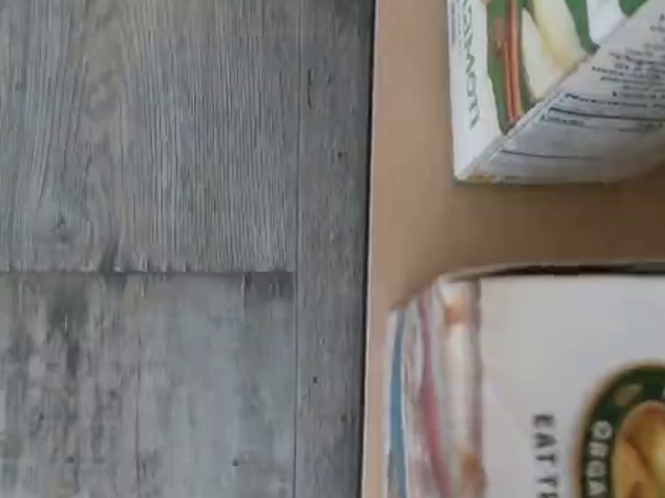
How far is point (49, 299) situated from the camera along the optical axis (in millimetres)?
400

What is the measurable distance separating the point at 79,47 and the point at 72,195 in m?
0.066

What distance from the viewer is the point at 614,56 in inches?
7.09

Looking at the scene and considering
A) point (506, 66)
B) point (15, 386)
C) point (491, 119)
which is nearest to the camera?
point (506, 66)

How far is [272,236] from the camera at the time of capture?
40.6 cm

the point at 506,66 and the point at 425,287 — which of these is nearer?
the point at 506,66

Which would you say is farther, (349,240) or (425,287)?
(349,240)

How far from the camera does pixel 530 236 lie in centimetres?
32.5

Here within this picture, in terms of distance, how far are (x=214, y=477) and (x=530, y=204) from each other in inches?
6.98

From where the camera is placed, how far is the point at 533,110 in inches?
8.93

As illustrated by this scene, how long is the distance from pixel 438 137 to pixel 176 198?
132 mm

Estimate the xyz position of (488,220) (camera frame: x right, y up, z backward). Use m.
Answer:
(0.056, 0.010, -0.326)

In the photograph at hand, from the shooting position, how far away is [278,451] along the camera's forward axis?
1.293ft

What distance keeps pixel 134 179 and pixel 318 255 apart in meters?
0.087

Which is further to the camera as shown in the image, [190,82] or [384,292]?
[190,82]

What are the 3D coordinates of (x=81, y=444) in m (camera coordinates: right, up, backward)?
(-0.104, -0.081, -0.393)

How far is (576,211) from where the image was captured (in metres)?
0.326

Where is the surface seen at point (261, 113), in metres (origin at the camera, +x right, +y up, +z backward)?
(-0.032, 0.061, -0.413)

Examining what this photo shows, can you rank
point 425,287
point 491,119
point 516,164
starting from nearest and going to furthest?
1. point 491,119
2. point 516,164
3. point 425,287

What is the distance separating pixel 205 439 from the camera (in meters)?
0.394

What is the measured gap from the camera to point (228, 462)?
39.3cm

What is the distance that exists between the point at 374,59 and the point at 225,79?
100 millimetres

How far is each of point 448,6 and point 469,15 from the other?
0.044m
